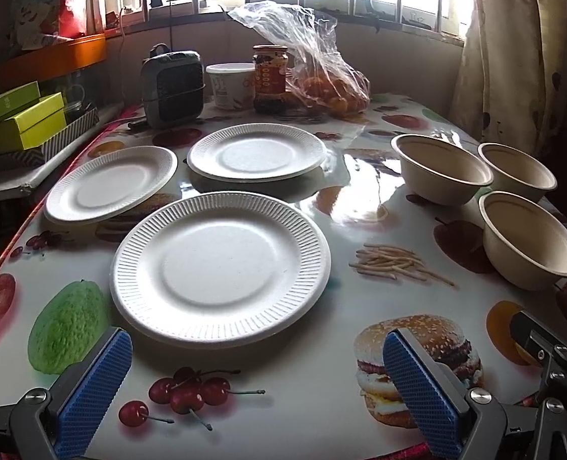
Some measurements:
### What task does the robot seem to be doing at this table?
Arranging or picking up plates and bowls.

### Tell me whether the surface at column 91, row 224 is closer to the camera than the jar at column 270, row 76.
yep

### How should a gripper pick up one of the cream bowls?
Pinch its rim gently and keep it level.

### The surface at column 34, row 122 is how far from the camera?
416 mm

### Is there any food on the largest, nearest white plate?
No, the nearest plate is empty.

### distance camera the small grey heater at column 172, row 89
457 mm

